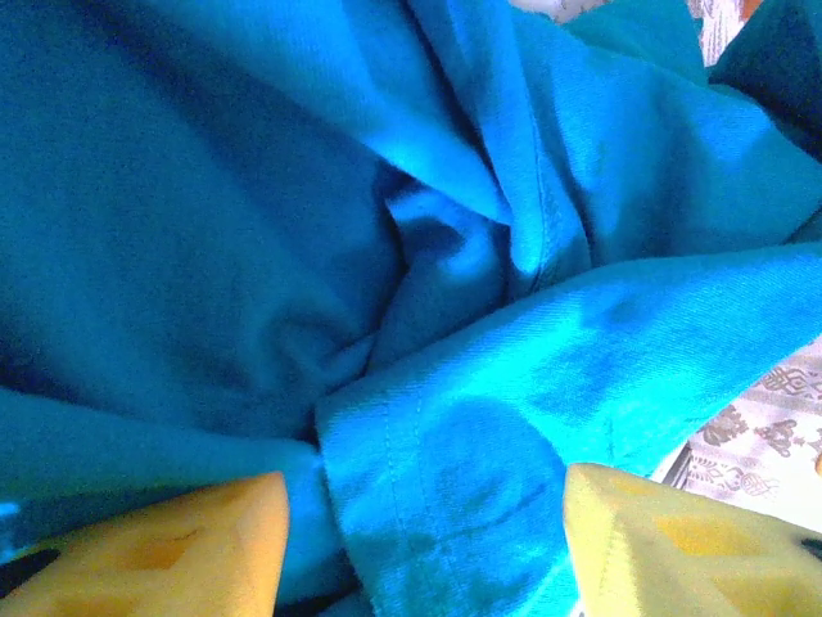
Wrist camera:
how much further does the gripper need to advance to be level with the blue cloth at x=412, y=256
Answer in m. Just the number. 0.032
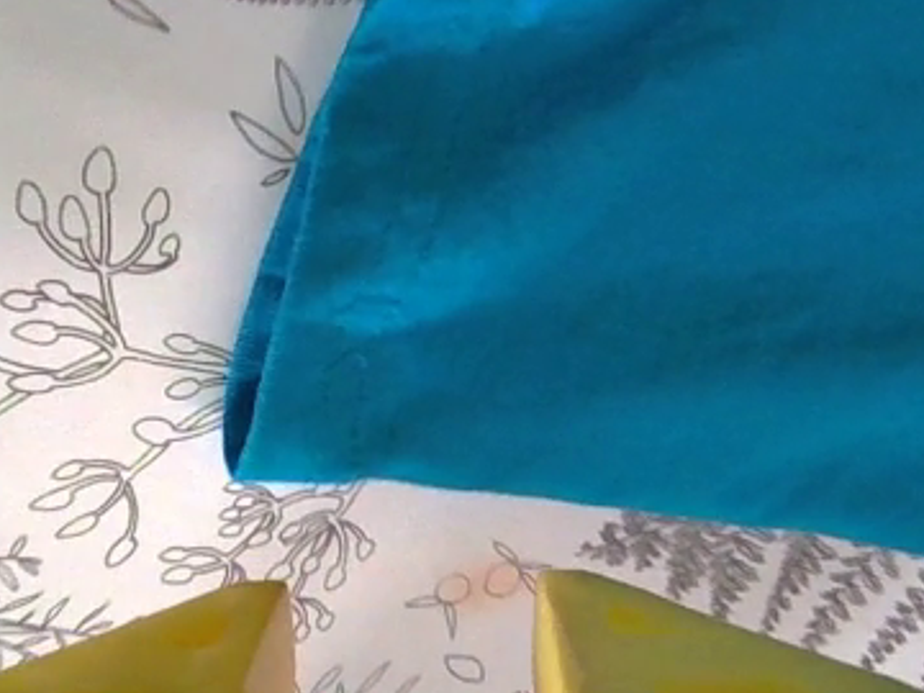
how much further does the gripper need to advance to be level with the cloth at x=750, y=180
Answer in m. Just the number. 0.078
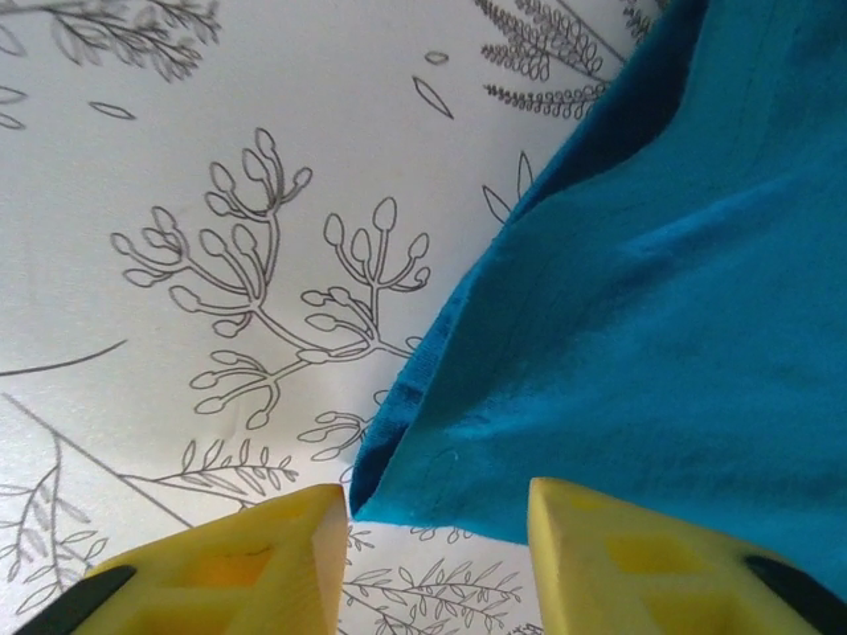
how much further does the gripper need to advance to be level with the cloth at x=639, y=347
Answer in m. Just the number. 0.027
